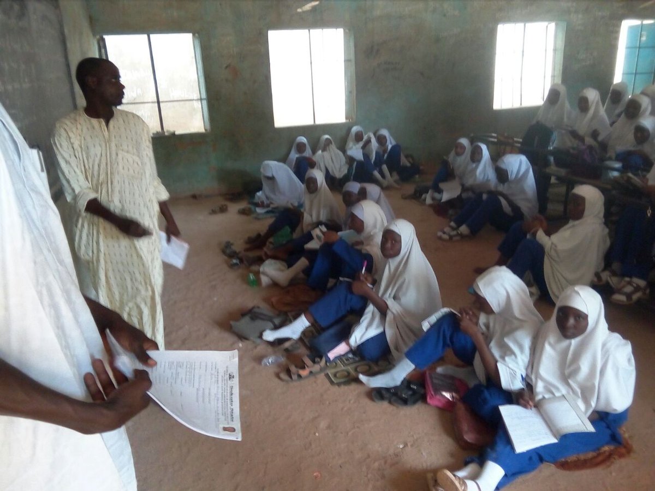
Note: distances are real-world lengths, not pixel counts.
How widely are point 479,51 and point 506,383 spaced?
6.73 metres

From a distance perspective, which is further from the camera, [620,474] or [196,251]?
[196,251]

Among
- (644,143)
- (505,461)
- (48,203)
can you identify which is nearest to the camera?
(48,203)

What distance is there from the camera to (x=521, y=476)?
7.08ft

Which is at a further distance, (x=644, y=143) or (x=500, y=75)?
(x=500, y=75)

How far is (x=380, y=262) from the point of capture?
11.2ft

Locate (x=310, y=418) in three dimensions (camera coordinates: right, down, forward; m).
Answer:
(-0.09, 0.90, 2.60)

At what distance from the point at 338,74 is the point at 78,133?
19.7 feet

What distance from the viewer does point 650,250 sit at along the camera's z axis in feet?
11.4

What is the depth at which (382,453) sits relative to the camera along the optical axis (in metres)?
2.35

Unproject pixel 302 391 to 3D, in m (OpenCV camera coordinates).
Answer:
(-0.14, 0.82, 2.81)

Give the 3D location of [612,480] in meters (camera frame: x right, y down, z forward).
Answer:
(1.21, 1.00, 2.12)

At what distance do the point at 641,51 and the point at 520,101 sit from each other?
2292mm

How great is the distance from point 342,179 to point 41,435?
674 centimetres

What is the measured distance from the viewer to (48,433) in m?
0.83

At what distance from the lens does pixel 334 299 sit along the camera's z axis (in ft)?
10.4

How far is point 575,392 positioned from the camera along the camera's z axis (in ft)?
7.39

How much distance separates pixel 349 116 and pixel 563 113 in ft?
10.0

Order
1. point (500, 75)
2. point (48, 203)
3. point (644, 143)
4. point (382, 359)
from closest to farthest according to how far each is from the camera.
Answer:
point (48, 203) < point (382, 359) < point (644, 143) < point (500, 75)

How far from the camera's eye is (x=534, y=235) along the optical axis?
3.80m

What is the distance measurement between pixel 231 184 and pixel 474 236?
381cm

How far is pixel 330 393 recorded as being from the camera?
2785 millimetres

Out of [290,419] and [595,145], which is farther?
[595,145]
